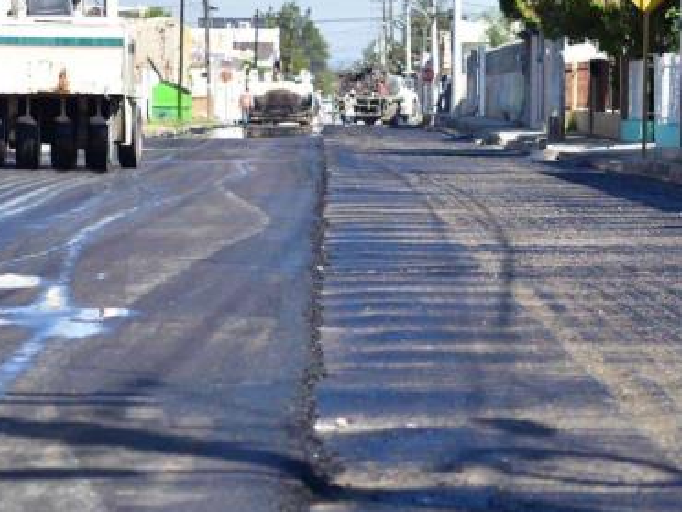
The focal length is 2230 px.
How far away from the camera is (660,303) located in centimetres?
1269

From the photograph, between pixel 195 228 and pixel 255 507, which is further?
pixel 195 228

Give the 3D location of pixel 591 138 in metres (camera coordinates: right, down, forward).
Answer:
(6.21, -2.91, 55.51)

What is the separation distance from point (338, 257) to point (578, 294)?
3.16 meters

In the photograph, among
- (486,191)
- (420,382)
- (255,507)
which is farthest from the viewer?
(486,191)

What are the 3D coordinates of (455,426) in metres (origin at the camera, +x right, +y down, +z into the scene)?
(0.43, 0.64, 8.34)

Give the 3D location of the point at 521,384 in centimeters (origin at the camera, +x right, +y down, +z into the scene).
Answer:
(77, 54, 946)

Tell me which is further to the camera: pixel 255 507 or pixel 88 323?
pixel 88 323

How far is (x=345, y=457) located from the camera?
768 centimetres

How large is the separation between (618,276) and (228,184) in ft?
46.6

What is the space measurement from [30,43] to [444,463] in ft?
89.1

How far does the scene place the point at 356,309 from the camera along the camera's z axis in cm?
1257

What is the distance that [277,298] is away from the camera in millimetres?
13215

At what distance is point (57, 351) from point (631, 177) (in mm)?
22391

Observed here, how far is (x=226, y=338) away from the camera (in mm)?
11141

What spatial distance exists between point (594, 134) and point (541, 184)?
1205 inches

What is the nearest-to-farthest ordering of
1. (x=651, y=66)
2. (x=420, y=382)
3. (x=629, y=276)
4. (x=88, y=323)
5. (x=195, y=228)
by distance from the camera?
(x=420, y=382) → (x=88, y=323) → (x=629, y=276) → (x=195, y=228) → (x=651, y=66)

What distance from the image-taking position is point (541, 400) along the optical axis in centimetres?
896

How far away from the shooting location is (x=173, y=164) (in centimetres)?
3686

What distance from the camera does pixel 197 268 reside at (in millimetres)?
15137

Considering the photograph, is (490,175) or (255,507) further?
(490,175)

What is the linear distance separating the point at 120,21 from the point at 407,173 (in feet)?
19.1

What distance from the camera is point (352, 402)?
898 cm
